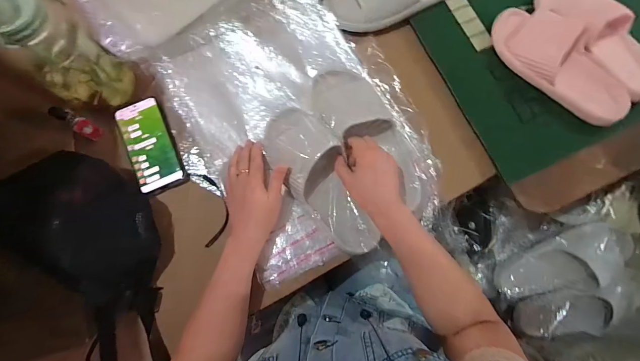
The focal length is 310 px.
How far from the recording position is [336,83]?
524 millimetres

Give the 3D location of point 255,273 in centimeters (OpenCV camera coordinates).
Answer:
(-9.9, 14.2, 47.4)

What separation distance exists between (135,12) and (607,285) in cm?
107.4

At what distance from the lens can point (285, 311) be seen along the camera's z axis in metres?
0.582

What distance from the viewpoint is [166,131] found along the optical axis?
1.704ft

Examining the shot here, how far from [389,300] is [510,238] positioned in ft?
1.154

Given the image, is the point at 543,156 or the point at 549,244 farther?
the point at 549,244

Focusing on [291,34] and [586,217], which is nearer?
[291,34]

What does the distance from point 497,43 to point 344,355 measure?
0.572 m

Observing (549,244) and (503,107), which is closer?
(503,107)

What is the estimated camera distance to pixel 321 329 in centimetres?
40.4

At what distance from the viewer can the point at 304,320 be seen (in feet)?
1.433

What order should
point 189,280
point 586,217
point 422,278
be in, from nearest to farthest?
1. point 422,278
2. point 189,280
3. point 586,217

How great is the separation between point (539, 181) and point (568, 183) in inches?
1.80

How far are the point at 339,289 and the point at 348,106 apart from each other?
1.121ft

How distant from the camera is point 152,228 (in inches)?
18.46

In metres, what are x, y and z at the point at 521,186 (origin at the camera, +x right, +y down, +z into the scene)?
(0.342, 0.010, 0.525)

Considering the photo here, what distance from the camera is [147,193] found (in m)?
0.503

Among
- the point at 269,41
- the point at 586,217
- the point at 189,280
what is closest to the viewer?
the point at 189,280

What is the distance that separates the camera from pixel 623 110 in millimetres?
504

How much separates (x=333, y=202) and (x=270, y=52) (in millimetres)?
291

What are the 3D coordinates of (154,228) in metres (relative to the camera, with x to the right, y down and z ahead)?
(-0.253, 0.073, 0.473)

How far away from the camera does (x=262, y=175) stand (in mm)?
470
